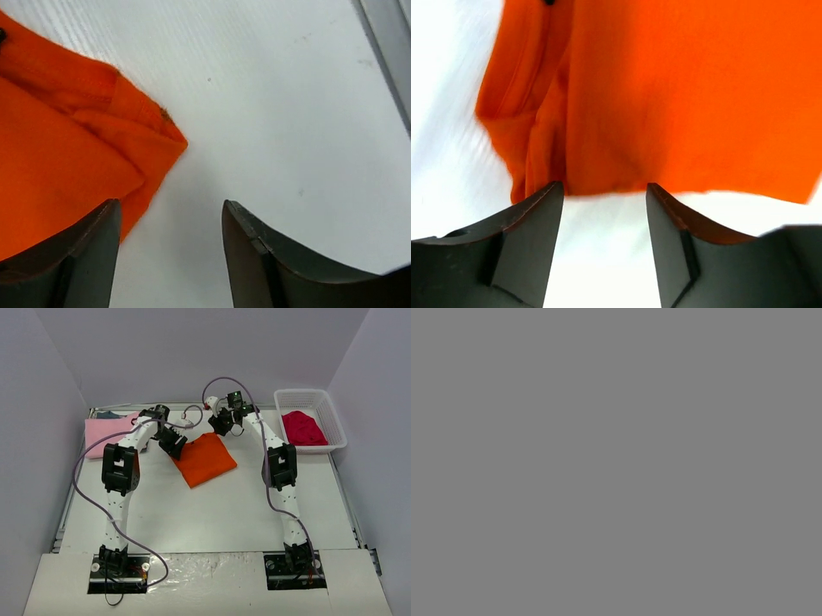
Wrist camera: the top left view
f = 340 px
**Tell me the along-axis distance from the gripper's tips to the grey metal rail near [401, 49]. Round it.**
Around 12 centimetres.

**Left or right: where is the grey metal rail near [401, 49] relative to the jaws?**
Right.

